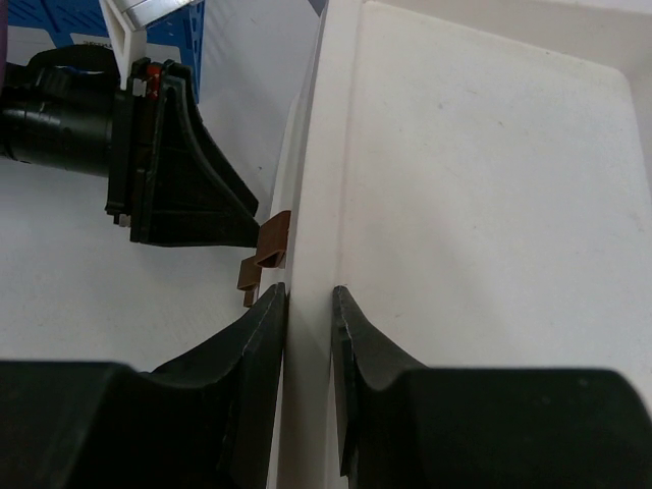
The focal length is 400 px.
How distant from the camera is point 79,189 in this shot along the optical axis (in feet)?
1.213

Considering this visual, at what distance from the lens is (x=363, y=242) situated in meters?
0.167

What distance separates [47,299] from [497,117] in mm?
371

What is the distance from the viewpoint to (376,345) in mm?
90

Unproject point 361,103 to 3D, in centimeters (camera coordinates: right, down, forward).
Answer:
(1.6, -6.9, 18.6)

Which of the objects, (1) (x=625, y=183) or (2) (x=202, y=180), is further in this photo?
(2) (x=202, y=180)

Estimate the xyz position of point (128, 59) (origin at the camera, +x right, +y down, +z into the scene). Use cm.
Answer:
(-10.4, -10.0, 20.7)

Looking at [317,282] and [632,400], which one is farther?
[317,282]

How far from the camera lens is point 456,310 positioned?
17.1cm

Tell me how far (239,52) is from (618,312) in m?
0.435

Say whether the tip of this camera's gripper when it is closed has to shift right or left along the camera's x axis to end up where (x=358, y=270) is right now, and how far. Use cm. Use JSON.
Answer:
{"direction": "right", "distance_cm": 1.9}

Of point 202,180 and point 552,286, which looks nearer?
point 552,286

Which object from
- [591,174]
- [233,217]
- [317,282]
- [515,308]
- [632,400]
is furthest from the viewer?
[233,217]

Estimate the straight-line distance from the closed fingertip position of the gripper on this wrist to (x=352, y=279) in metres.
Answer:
0.022

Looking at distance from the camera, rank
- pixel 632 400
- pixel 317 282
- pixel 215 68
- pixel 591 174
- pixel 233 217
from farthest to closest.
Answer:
pixel 215 68, pixel 233 217, pixel 591 174, pixel 317 282, pixel 632 400

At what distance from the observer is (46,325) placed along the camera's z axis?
1.094 feet

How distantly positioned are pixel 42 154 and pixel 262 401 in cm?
21.9

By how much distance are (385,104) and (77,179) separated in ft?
1.049

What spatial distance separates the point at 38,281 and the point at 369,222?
12.59 inches

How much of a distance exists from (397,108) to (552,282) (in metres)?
0.109

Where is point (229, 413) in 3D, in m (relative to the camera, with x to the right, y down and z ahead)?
(-0.016, 0.028, 0.068)

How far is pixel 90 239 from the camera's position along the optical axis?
1.181 ft

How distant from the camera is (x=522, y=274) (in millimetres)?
182

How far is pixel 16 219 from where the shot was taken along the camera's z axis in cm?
35.1

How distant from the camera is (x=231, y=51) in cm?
44.8

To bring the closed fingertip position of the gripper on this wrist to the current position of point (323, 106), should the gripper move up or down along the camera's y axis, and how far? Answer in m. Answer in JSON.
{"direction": "up", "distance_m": 0.076}

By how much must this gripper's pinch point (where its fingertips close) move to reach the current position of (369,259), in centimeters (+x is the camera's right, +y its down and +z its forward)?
(2.4, -1.3, 1.7)
